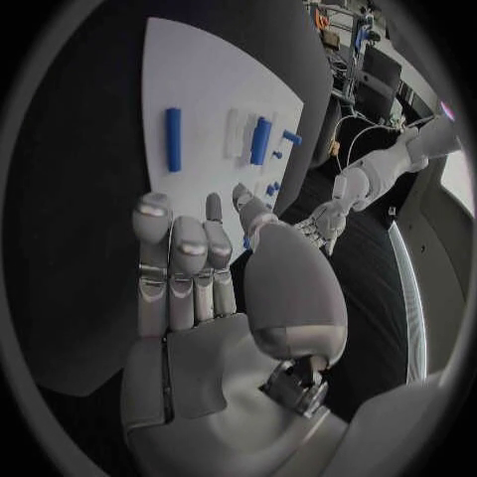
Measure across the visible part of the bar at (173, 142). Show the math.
True size ≈ 5.0 cm
Edges: (173, 108), (174, 172)
Size in pixels = sqrt((174 - 173)^2 + (172 - 108)^2) = 64 px
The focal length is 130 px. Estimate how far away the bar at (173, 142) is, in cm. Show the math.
Distance = focal length * true size / size in pixels = 130 * 5.0 / 64 = 10.2 cm
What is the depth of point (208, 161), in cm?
16.3
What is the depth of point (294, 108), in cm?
24.7
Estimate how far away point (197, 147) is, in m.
0.143
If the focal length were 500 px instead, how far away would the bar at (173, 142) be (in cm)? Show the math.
Distance = focal length * true size / size in pixels = 500 * 5.0 / 64 = 39.1 cm
